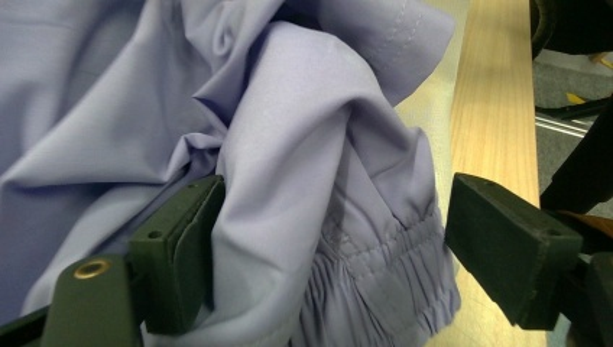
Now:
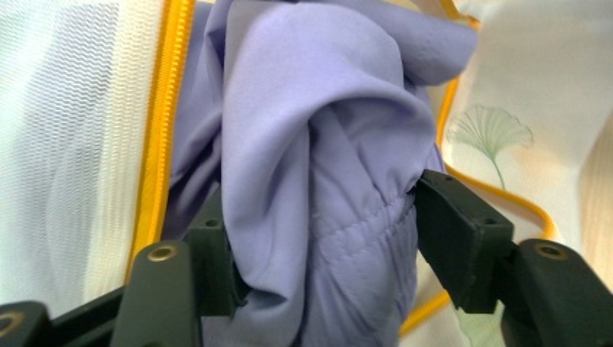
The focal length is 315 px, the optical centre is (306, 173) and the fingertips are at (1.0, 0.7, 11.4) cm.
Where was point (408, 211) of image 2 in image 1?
[210, 115]
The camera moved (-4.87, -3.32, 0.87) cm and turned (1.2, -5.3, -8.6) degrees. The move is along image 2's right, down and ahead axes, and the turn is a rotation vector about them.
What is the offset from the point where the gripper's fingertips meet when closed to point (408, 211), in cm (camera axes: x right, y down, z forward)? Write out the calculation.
Match in image 1: (210, 115)
Lens distortion: small
Corrected for the turn = (210, 115) rotated by (-1.2, 5.3, 8.6) degrees = (250, 112)
Disparity in x = 250 − 408 = -158 px
Pixels from centre = 250 − 306 = -56 px
Depth = (focal length × move right − pixels from centre × move ahead) ÷ disparity = (315 × (-4.87) − (-56) × 0.87) ÷ (-158) = (-1534.05 − (-48.72)) ÷ (-158) = -1485.33 ÷ (-158) = 9.4 cm
Right of the camera = (x − centre x) × depth ÷ focal length = (408 − 306) × 9.4 ÷ 315 = 3.0 cm
Down from the camera = (y − centre y) × depth ÷ focal length = (211 − 173) × 9.4 ÷ 315 = 1.1 cm
From the fingertips = (right, down, depth) − fingertips = (3.0, 1.1, 9.4) − (1.0, 0.7, 11.4) = (2.0, 0.4, -2.0) cm
Between the fingers? maybe
